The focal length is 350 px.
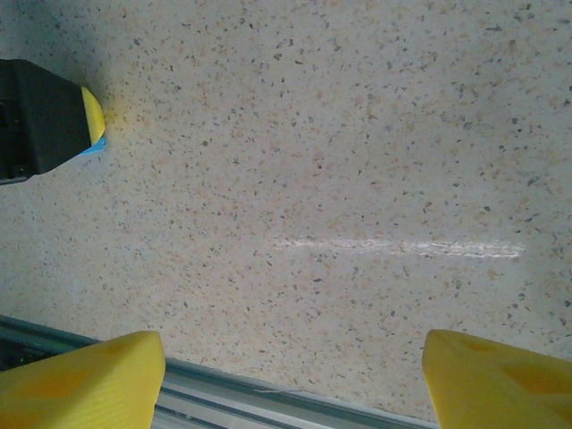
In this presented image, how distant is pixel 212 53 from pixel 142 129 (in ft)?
0.254

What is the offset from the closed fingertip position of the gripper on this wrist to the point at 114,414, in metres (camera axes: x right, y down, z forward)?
(-0.036, 0.005, -0.023)

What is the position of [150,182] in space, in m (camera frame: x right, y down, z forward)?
(-0.099, -0.026, 0.252)

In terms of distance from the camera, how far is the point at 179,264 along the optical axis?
27.0cm

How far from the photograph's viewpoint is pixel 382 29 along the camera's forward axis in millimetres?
155

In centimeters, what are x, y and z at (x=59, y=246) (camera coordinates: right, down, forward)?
(-22.1, 2.7, 33.7)

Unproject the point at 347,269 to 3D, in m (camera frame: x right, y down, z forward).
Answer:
(0.035, 0.030, 0.207)

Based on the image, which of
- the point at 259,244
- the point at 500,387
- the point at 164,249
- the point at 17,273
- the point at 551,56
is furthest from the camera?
the point at 17,273

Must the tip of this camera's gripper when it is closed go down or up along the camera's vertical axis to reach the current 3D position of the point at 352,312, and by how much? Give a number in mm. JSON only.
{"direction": "down", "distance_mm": 24}

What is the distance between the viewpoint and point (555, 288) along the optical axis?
16.2 centimetres

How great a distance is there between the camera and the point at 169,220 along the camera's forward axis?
25.7 centimetres

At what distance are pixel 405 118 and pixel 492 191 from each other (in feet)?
0.172

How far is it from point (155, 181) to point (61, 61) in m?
0.109

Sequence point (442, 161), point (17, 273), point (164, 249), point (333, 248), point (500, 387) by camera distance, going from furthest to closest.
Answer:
point (17, 273)
point (164, 249)
point (333, 248)
point (442, 161)
point (500, 387)

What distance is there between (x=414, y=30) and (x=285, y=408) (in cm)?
27.8

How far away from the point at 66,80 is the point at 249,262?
0.514 ft

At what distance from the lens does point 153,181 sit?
250mm

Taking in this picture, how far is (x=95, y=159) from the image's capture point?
269 mm

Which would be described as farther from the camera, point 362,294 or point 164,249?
point 164,249

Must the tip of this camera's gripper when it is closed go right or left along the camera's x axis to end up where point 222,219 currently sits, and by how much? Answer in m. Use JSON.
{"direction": "left", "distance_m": 0.044}

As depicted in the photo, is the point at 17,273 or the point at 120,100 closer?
the point at 120,100

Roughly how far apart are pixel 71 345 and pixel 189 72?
36.5 centimetres

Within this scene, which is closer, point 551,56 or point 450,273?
point 551,56

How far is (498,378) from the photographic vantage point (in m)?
0.064

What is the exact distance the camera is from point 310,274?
0.220 m

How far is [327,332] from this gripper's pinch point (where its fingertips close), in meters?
0.146

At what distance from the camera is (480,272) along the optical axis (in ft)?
0.573
